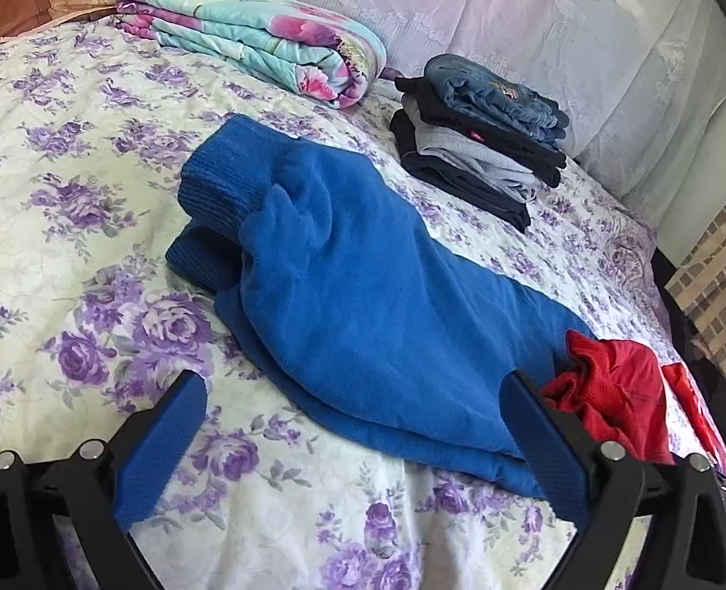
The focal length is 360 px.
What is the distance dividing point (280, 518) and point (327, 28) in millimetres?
534

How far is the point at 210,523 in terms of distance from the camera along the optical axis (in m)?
0.078

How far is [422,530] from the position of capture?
0.395ft

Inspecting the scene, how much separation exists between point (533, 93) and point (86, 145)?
62.0cm

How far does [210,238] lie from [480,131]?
1.429ft

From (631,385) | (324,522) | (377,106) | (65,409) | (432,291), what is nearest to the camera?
(65,409)

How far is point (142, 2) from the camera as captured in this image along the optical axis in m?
0.341

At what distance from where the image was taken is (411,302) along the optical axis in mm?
168

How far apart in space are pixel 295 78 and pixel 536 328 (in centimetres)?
41.9

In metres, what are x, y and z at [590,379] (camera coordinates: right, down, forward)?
(0.155, 0.060, 0.205)

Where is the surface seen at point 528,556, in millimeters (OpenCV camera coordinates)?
(82, 130, 129)

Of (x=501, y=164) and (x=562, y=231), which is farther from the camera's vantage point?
(x=562, y=231)

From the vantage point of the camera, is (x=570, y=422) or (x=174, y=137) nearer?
(x=570, y=422)

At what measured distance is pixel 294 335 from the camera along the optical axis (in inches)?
4.67

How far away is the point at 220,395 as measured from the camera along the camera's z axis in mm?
109

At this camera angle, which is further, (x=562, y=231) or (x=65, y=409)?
(x=562, y=231)

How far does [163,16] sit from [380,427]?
60.5 centimetres

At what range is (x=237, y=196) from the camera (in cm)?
11.2

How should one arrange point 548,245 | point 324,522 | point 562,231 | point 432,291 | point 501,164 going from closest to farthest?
point 324,522 < point 432,291 < point 501,164 < point 548,245 < point 562,231

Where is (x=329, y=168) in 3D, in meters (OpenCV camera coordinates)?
(-0.014, -0.052, 0.141)

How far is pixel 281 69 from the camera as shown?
408 millimetres

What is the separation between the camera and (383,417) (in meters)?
0.125

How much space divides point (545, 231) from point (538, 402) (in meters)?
0.674
